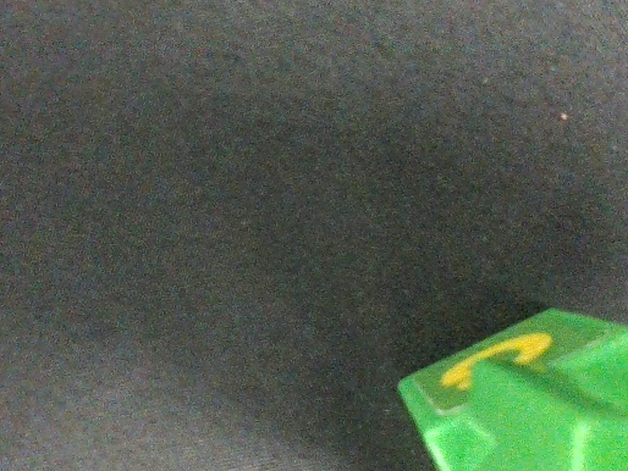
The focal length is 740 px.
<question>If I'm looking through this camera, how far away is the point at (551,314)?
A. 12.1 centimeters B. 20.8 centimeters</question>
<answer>A.</answer>
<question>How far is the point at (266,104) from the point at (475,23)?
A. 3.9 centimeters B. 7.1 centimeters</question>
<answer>A.</answer>
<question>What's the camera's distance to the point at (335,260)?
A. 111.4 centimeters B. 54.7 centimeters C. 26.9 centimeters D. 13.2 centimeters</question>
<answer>D.</answer>
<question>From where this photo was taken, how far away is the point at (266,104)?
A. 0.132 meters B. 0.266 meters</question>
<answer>A.</answer>
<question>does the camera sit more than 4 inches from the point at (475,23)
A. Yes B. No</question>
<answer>A.</answer>
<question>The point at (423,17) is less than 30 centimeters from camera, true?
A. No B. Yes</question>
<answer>B.</answer>
